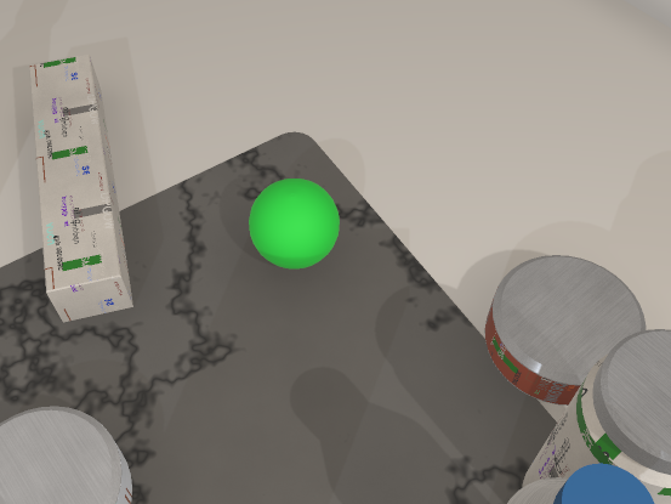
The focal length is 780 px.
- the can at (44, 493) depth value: 38.3 cm
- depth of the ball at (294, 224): 46.1 cm
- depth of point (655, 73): 61.0 cm
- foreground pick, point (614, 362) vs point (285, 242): Point (614, 362)
